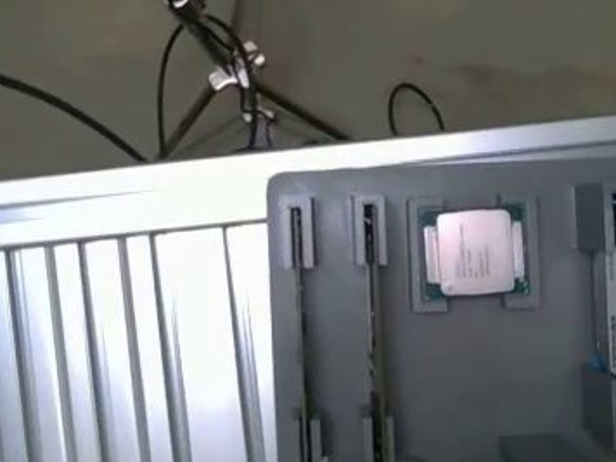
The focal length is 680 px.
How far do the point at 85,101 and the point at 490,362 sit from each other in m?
1.03

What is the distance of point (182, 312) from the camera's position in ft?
1.21

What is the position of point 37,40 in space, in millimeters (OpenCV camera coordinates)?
(-486, -342, 1221)

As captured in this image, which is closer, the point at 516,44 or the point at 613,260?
the point at 613,260

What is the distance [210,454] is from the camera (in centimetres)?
36.9

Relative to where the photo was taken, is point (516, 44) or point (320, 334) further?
point (516, 44)

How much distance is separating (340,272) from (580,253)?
126 mm

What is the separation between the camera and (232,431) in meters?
0.37

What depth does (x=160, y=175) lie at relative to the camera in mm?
368

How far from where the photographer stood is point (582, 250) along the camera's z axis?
0.35 m

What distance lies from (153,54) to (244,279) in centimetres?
94.0

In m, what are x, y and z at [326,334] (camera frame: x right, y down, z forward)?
(0.010, 0.054, 0.356)

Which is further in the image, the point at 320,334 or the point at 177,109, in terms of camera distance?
the point at 177,109

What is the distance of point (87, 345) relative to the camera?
37.0 centimetres

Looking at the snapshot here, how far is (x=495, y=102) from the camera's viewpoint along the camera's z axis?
1.20 meters

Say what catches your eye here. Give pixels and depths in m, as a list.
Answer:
- CPU chip [474, 253]: 0.342 m
- ribbed metal table [147, 369]: 0.370 m
- grey holder tray [528, 398]: 0.355 m

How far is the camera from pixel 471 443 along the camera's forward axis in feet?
1.17

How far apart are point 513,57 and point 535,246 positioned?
94.6 centimetres
